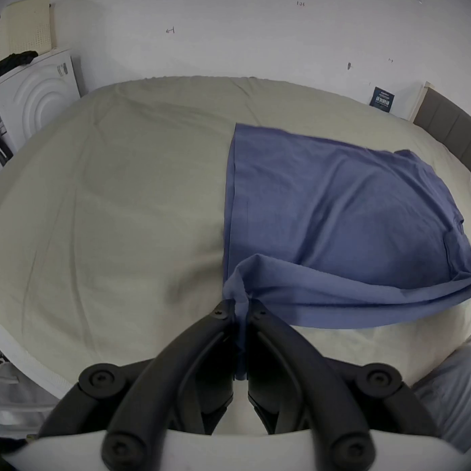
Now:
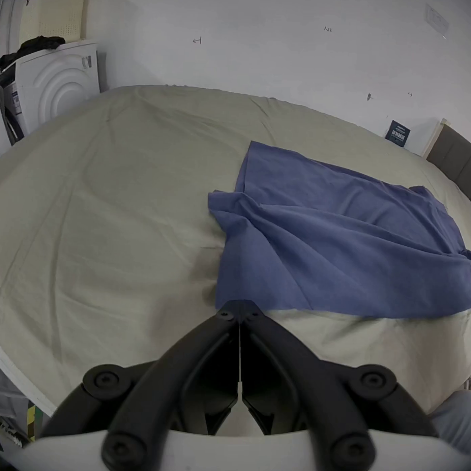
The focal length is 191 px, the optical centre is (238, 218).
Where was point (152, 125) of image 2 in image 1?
[139, 121]
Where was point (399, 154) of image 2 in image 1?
[385, 120]
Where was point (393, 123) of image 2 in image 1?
[376, 89]
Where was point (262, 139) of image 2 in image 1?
[246, 120]
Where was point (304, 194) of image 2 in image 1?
[290, 167]
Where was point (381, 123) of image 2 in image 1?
[364, 90]
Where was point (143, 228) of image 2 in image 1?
[149, 217]
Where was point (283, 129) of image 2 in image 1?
[265, 107]
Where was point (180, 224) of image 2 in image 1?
[181, 208]
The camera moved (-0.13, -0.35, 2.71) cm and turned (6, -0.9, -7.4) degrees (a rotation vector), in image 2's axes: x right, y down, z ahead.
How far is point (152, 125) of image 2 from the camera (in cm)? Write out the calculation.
In image 1: (139, 121)
Lens distortion: too large to triangulate
Depth ≈ 39.5 cm
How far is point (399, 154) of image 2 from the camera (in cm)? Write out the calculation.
In image 1: (385, 120)
Lens distortion: too large to triangulate
Depth ≈ 64.6 cm
